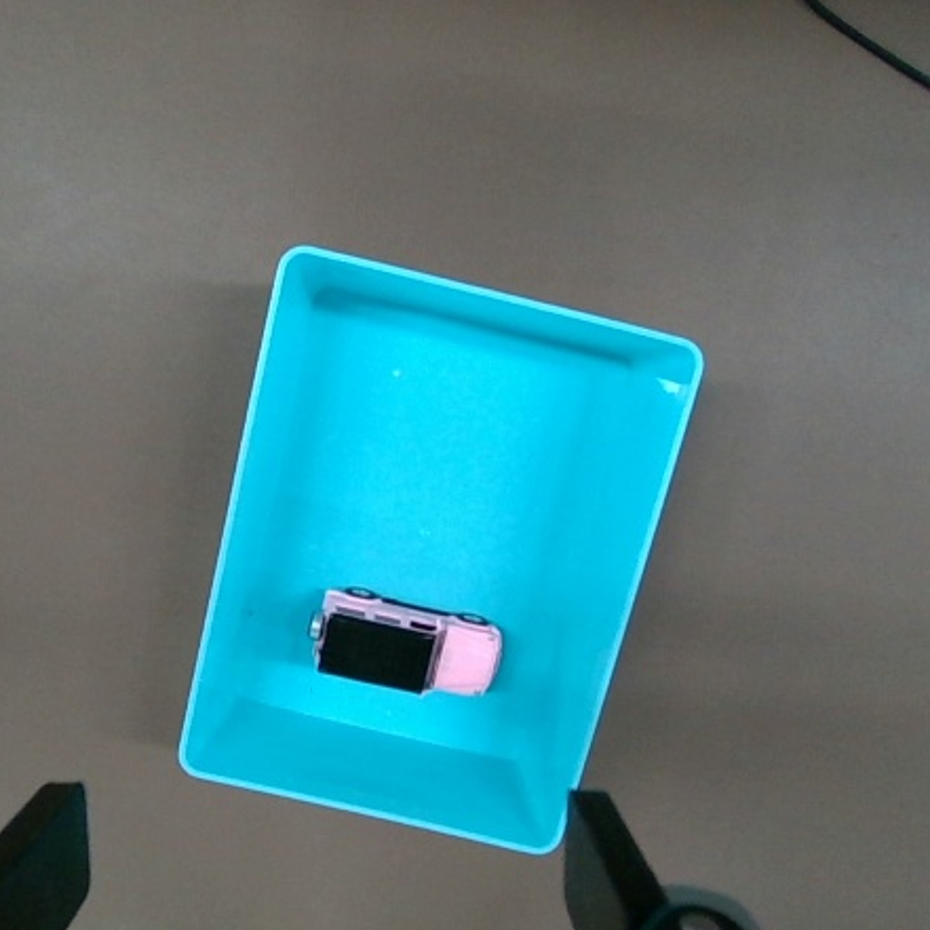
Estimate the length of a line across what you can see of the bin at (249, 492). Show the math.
Physical size ≈ 24.0 cm
Edges: (229, 506), (634, 600)
Apparent size = √((634 - 229)² + (600 - 506)²) = 416 px
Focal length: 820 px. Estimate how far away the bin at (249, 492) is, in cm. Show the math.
Depth = focal length × physical size / apparent size = 820 × 24.0 / 416 = 47.3 cm
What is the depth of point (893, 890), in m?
0.60
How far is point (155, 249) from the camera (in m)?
0.54
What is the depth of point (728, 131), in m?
0.52
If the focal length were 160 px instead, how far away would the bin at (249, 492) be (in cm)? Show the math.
Depth = focal length × physical size / apparent size = 160 × 24.0 / 416 = 9.2 cm
